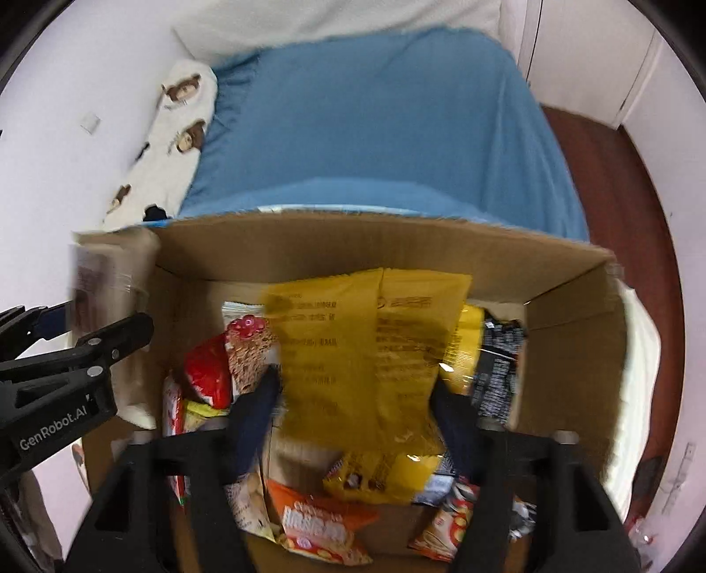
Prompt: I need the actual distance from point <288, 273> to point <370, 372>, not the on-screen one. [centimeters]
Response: 9.1

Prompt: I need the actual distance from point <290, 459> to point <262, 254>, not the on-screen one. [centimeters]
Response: 15.5

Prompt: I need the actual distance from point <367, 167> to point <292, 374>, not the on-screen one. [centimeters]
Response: 59.9

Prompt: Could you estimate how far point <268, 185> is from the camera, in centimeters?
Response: 65.3

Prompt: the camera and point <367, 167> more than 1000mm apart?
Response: no

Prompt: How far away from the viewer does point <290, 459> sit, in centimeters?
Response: 18.2

